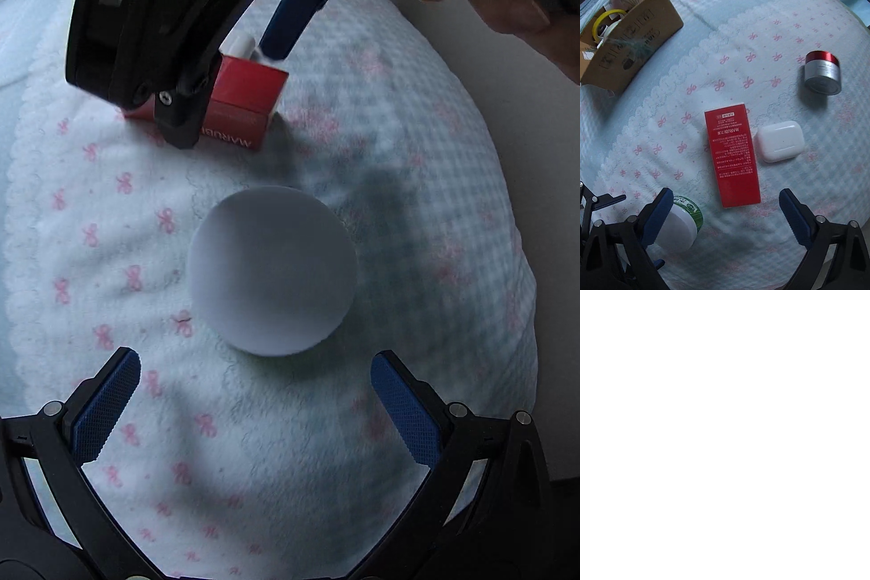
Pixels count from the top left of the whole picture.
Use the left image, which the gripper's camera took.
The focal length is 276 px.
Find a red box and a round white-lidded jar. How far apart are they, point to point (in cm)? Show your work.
Red box: at (244, 96), depth ≈ 12.1 cm
Round white-lidded jar: at (273, 271), depth ≈ 9.9 cm
Gap across the image ≈ 9.2 cm
Depth gap = 12.1 − 9.9 = 2.2 cm
Total distance = √(gap across the image² + depth gap²) = √(9.2² + 2.2²) = 9.5 cm
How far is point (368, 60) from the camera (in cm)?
18.0
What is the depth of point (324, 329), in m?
0.099
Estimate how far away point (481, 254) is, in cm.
17.5
